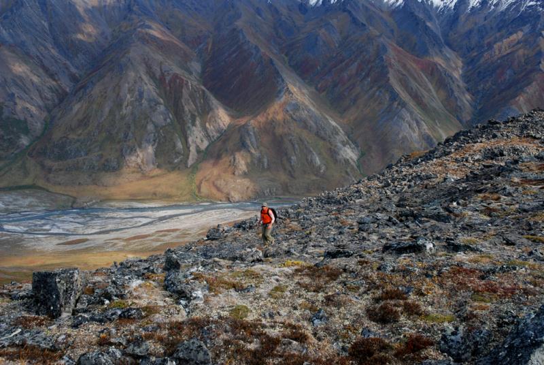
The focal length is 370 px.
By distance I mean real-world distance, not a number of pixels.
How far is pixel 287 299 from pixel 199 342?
18.9 ft

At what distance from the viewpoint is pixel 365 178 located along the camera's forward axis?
5566 centimetres

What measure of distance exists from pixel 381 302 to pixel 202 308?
7.36 m

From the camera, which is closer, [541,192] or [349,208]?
[541,192]

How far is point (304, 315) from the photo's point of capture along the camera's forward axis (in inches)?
579

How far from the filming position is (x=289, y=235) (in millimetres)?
32281

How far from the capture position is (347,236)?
2809 centimetres

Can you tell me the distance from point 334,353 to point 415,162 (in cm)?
4494

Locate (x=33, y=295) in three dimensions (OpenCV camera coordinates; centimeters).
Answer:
(-1039, 491, 1594)

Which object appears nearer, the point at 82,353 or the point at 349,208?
the point at 82,353

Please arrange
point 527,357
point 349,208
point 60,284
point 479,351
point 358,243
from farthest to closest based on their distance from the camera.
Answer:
point 349,208
point 358,243
point 60,284
point 479,351
point 527,357

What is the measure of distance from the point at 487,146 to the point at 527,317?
40.5 metres

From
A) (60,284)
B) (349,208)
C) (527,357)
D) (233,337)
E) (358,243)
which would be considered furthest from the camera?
(349,208)

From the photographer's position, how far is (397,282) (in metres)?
16.3

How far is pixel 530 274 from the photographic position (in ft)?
49.1

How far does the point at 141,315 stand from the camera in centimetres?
1414

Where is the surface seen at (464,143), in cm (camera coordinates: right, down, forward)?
(2627, -533, 4981)

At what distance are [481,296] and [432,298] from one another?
5.58ft

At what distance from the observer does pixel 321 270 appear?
19.4 metres

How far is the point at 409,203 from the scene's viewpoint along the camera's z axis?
34312mm

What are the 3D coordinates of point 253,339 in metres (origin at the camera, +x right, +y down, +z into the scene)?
(-0.62, 5.42, 12.63)

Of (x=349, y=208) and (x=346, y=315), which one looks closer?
(x=346, y=315)

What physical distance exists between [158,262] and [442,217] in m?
21.5
